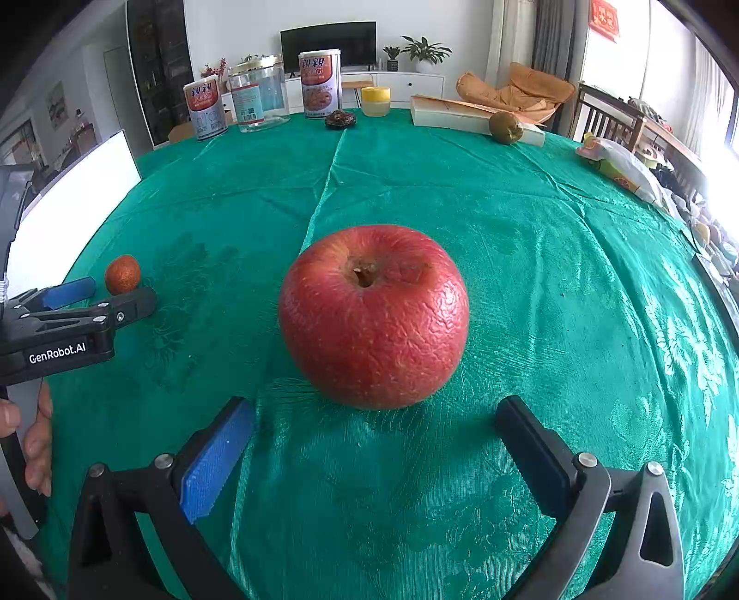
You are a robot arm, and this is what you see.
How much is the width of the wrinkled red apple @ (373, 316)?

It's about 60mm across.

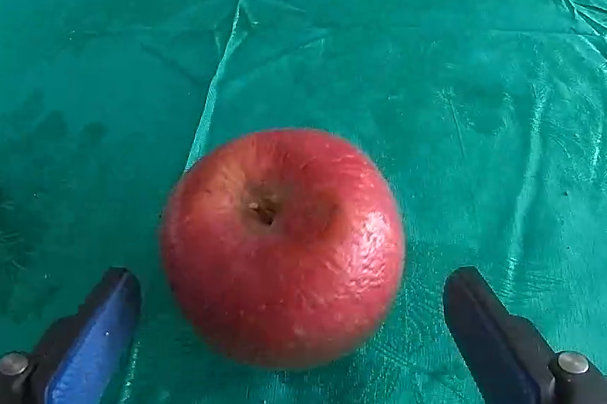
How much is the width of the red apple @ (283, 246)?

It's about 56mm across.

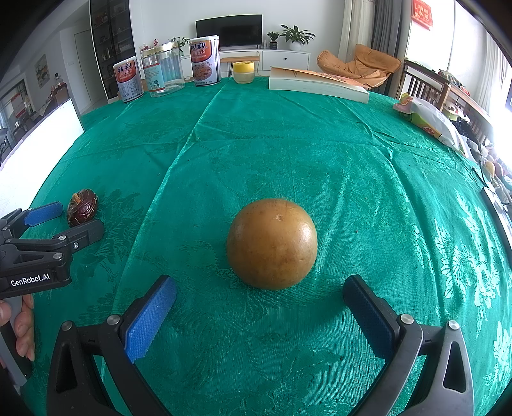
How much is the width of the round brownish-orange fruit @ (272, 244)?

It's about 44mm across.

